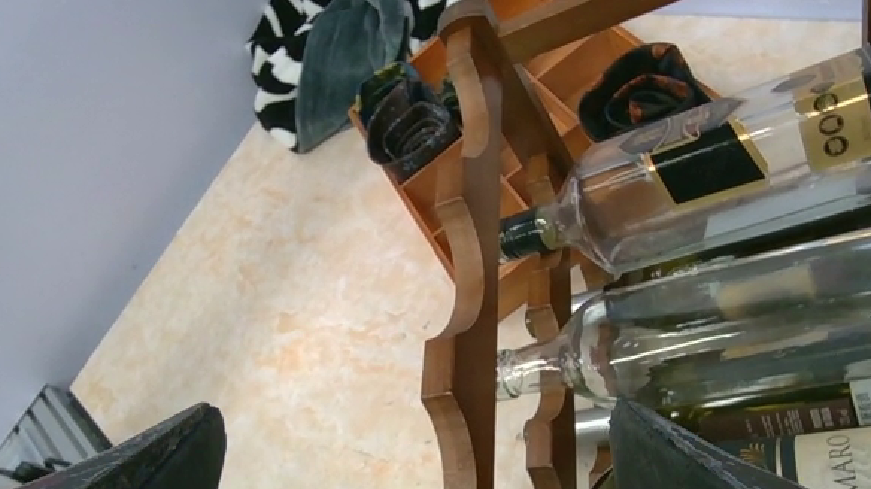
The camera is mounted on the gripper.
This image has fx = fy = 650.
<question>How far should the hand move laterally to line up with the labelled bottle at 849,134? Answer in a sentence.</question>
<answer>I need to move sideways to line up with the labelled bottle at 849,134, and the move is 19.4 cm right.</answer>
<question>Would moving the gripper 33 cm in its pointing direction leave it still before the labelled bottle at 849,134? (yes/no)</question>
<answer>no</answer>
